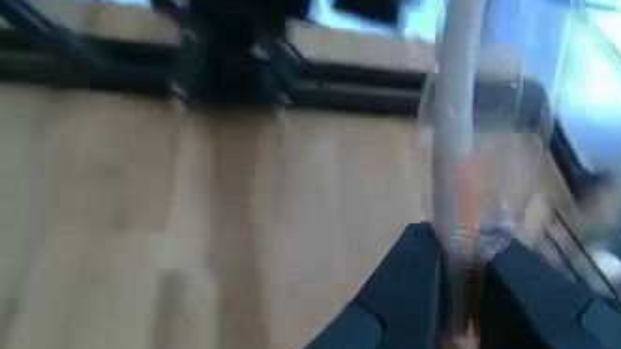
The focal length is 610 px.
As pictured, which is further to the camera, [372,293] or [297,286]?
[297,286]

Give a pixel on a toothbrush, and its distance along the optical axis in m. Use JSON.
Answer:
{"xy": [466, 10], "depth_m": 0.098}

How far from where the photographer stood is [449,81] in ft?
0.332

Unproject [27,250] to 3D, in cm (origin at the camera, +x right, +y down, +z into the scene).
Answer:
(-21.2, 5.7, 50.1)

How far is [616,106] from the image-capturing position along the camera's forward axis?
7.919ft

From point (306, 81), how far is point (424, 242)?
61.3 cm

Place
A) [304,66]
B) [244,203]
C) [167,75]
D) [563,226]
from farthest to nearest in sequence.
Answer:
[304,66] → [167,75] → [244,203] → [563,226]

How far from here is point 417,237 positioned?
0.320ft

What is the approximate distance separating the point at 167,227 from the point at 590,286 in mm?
342

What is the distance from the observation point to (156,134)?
2.022 ft

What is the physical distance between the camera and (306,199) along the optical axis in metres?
0.578

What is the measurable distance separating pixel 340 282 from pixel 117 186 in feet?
0.700

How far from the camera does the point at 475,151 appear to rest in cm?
10.2

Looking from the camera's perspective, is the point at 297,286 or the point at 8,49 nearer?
the point at 297,286

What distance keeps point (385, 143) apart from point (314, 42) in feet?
0.649

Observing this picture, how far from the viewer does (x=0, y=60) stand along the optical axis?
25.38 inches

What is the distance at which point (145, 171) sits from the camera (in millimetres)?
578

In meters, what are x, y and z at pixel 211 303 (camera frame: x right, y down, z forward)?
(-0.073, 0.097, 0.485)
